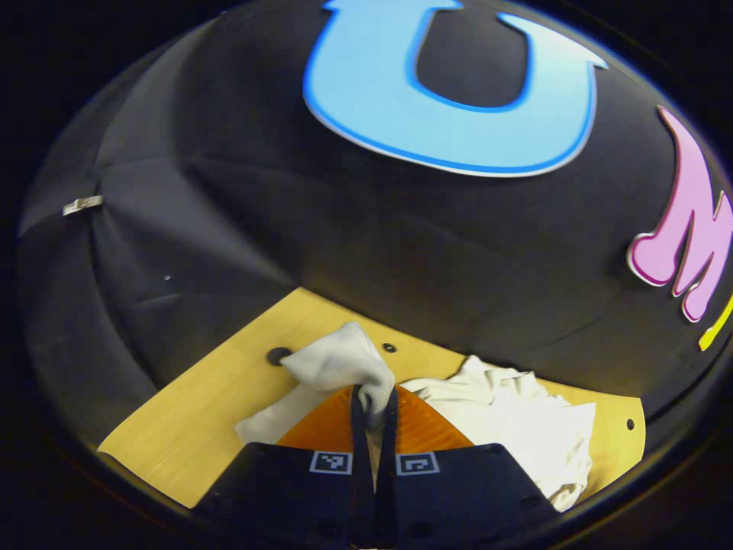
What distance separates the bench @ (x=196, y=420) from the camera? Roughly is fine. It's 22cm away.
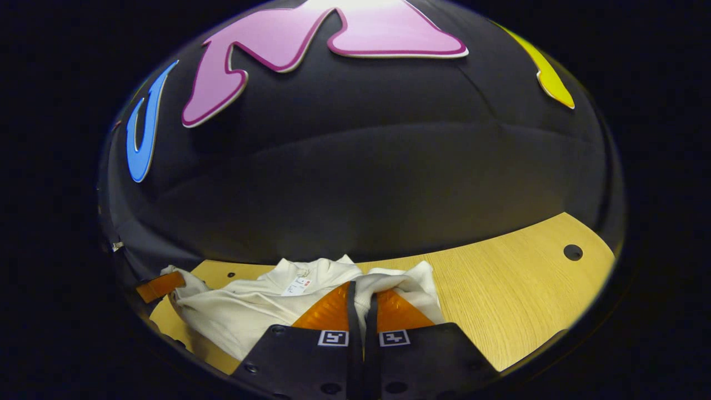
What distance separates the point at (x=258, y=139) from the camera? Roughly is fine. It's 17cm away.
